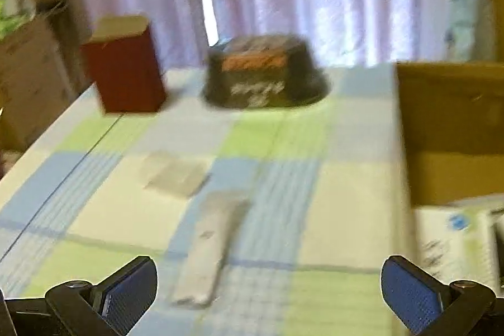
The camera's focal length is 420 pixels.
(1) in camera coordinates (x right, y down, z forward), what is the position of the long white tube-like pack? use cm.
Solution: (-5.6, 8.7, 41.6)
